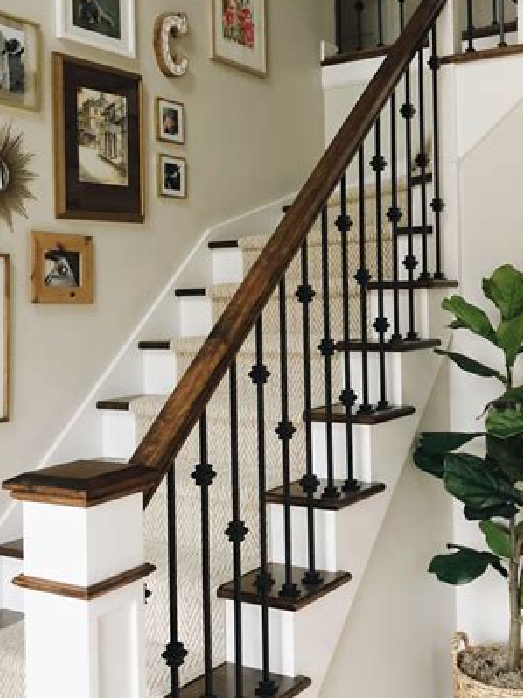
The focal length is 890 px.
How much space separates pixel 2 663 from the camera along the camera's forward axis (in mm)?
2395

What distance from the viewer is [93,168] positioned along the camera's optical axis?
10.0 feet

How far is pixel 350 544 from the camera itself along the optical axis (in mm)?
2469

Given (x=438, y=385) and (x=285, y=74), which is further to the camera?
(x=285, y=74)

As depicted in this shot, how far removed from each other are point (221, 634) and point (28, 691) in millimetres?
754

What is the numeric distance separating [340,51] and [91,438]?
105 inches

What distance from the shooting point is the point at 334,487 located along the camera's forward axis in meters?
2.50

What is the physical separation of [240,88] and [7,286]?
1598 mm

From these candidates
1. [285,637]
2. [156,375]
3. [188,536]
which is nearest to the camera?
[285,637]

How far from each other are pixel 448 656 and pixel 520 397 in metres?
1.08

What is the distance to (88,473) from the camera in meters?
1.59

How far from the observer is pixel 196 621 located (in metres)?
2.34

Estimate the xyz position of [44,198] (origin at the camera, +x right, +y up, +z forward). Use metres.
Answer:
(-0.72, 0.50, 2.89)

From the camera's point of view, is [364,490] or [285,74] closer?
[364,490]

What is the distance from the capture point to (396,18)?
5.10m

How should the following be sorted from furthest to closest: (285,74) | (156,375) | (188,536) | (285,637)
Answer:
(285,74) > (156,375) > (188,536) > (285,637)

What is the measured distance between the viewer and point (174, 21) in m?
3.38

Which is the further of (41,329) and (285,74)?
(285,74)

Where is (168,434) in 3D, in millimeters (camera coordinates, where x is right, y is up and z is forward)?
(-180, -165, 1740)

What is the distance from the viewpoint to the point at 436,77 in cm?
313

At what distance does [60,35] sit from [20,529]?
163cm

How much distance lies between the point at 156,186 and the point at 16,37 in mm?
809

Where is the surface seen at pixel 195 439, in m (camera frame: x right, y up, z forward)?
(-0.22, -0.29, 2.89)
